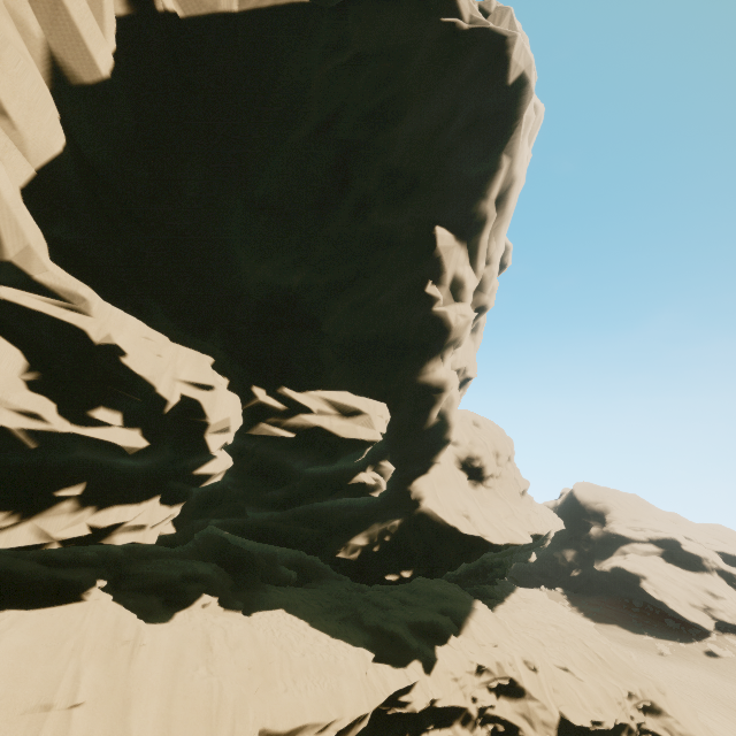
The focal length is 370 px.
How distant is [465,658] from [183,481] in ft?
54.2

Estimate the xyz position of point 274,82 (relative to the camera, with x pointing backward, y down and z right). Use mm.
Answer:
(-14688, -11406, -3741)

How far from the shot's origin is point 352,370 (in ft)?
65.5

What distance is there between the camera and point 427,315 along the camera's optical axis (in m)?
20.7

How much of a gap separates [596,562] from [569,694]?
54.8 metres

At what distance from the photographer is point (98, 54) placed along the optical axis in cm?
966

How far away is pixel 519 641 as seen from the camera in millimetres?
21250

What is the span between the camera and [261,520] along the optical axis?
22250 millimetres

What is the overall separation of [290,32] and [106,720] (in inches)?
873

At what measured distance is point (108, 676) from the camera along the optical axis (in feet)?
31.1

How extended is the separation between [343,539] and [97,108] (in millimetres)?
21624

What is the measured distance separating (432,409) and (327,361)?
308 inches

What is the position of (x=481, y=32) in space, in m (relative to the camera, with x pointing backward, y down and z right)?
(-16.23, -14.79, 5.00)

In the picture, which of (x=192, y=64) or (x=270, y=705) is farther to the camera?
(x=192, y=64)

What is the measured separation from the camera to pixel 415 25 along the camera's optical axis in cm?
1553

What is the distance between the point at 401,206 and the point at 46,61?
1346 centimetres

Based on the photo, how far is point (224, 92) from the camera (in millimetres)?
13641

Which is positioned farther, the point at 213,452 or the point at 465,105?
the point at 465,105

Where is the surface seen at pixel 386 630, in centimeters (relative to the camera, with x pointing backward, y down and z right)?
(-1894, 1352, 98)

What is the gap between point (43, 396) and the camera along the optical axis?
8.63 meters

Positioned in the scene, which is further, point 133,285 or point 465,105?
point 465,105

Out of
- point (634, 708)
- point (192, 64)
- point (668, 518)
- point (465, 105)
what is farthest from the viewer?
point (668, 518)

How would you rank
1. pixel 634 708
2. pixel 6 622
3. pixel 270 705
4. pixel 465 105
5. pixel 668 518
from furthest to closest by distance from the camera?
pixel 668 518
pixel 634 708
pixel 465 105
pixel 270 705
pixel 6 622
